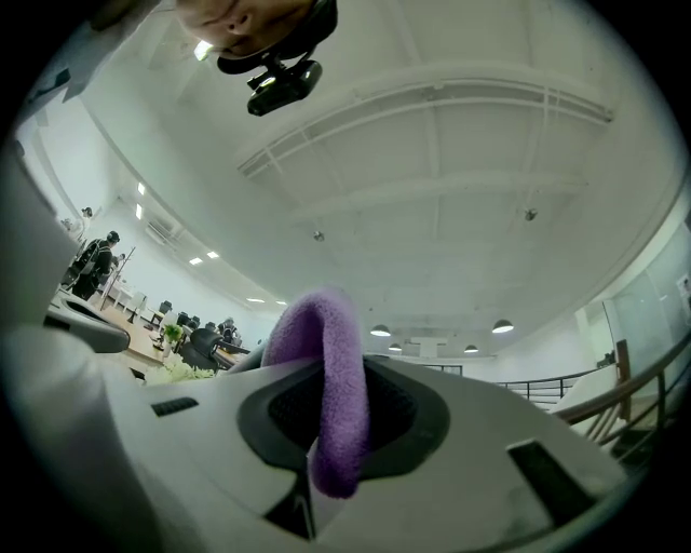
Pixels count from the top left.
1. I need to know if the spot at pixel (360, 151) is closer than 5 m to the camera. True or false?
True.
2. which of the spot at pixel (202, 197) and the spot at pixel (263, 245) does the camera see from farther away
The spot at pixel (263, 245).
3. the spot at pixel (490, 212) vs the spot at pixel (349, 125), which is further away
The spot at pixel (490, 212).
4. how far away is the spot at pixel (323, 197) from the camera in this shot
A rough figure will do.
Approx. 2.6 m.
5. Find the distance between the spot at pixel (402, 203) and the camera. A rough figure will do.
Approx. 2.5 m.
